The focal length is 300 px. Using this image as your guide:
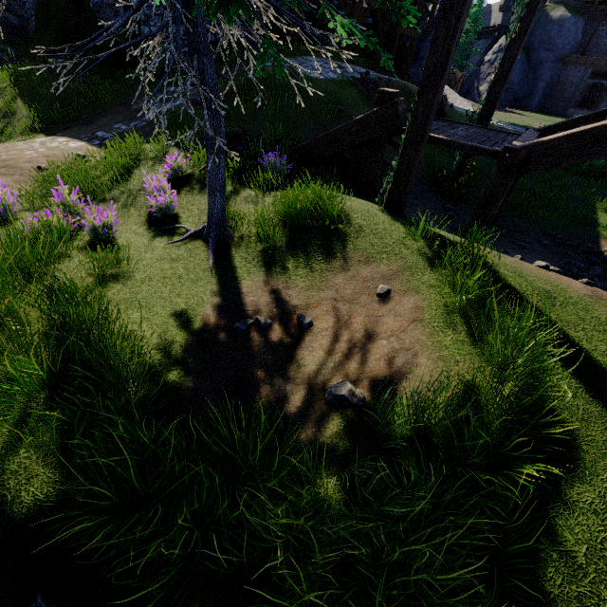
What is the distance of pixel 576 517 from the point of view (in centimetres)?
226

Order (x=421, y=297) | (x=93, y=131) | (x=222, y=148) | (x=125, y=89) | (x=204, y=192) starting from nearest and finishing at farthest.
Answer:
(x=421, y=297) → (x=222, y=148) → (x=204, y=192) → (x=93, y=131) → (x=125, y=89)

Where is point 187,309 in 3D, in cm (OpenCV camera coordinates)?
(-160, 9, 419)

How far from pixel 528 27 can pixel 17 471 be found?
1252 centimetres

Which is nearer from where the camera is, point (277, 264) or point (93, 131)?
point (277, 264)

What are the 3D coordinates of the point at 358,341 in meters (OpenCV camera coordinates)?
(0.68, 0.48, 3.78)

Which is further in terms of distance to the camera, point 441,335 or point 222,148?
point 222,148

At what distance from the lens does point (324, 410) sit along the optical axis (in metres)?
2.99

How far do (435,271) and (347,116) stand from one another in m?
9.20

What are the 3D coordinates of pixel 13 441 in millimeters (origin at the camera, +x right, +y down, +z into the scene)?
(-2258, 1075, 2365)

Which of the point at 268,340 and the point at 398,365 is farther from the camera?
the point at 268,340

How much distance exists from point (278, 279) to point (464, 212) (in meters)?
7.43

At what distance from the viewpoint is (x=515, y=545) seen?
1.99 metres

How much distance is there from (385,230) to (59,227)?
5.21 metres

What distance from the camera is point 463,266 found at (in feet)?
14.4

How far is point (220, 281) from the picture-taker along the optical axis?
186 inches

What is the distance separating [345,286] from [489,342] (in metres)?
1.96

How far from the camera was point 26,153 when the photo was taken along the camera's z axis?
8945 mm

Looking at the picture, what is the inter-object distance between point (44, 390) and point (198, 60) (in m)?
4.15

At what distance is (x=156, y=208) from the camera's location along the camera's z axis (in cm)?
608

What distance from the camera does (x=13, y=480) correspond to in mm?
2252

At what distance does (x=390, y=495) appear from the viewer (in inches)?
84.9

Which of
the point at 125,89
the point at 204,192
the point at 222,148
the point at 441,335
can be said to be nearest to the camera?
the point at 441,335
